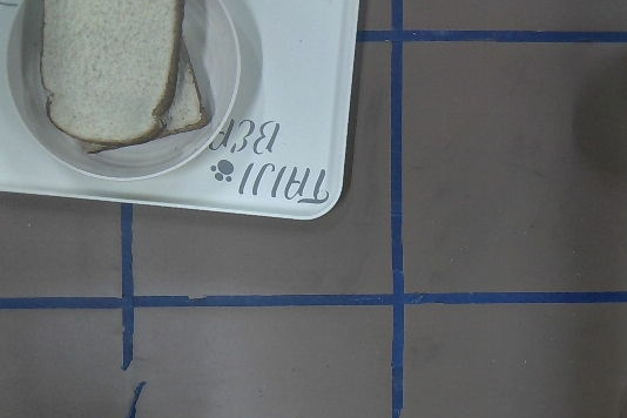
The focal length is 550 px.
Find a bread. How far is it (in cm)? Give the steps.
Pixel: (110, 35)
Edge pixels: (41, 65), (177, 65)
Apparent span = 177 − 41 = 136 px
Real span ≈ 10.8 cm
Depth = focal length × real span ÷ apparent span = 550 × 10.8 ÷ 136 = 43.7 cm
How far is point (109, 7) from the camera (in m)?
0.432
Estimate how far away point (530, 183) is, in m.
0.495
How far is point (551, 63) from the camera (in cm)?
49.2
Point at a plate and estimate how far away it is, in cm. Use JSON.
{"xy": [209, 33], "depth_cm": 48.4}
